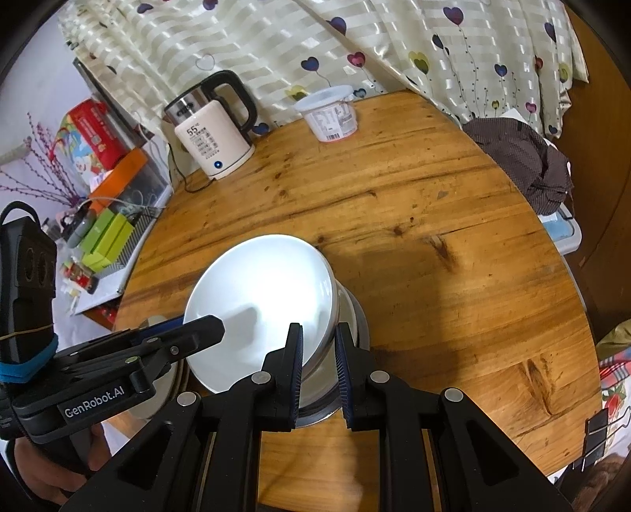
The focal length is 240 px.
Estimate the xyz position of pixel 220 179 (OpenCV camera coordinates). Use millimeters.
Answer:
(-233, -218, 538)

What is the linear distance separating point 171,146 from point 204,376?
0.713 meters

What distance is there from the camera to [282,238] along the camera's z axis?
0.164 meters

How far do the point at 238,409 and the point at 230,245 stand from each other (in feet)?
1.054

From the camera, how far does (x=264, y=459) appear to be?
0.542 feet

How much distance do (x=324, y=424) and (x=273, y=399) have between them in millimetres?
133

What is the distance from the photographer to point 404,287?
0.212m

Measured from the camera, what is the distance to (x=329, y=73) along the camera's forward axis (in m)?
0.500

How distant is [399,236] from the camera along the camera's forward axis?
0.244 meters

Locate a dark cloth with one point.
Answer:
[525, 158]

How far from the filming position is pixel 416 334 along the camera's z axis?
0.183m

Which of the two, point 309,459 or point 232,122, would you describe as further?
point 232,122

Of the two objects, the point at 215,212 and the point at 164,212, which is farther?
the point at 164,212

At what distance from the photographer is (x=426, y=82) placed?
0.478 meters

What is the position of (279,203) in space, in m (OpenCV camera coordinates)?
(-0.055, -0.100, 0.365)

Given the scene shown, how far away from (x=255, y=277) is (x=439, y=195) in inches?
8.88

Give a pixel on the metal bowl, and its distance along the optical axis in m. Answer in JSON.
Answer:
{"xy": [363, 323], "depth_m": 0.169}

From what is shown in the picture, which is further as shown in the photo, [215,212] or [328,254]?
[215,212]

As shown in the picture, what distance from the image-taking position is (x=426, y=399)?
0.214ft
